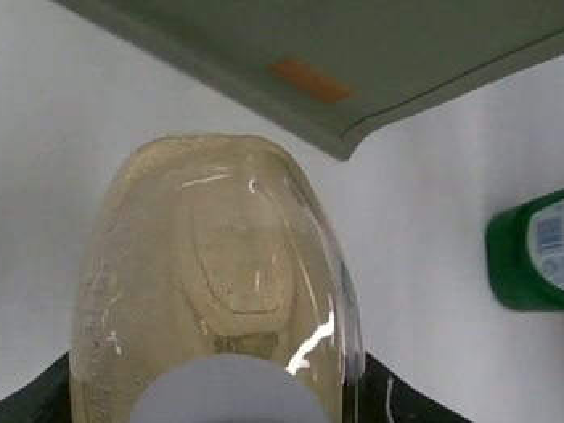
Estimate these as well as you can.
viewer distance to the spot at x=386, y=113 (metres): 0.41
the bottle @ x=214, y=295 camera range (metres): 0.12
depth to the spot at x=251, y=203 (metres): 0.13
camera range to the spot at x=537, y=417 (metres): 0.51
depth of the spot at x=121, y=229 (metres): 0.13
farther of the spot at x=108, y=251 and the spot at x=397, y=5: spot at x=397, y=5
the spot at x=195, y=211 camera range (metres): 0.13
